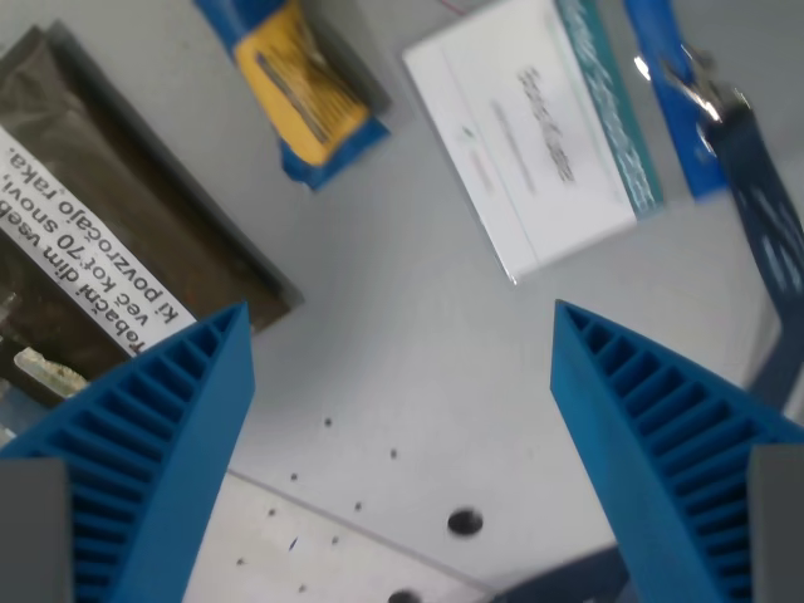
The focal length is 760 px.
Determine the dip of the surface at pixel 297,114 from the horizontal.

Around 9 deg.

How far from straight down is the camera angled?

Around 24 deg.

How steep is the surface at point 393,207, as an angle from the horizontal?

Around 0 deg.

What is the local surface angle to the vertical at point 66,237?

Around 82 deg.

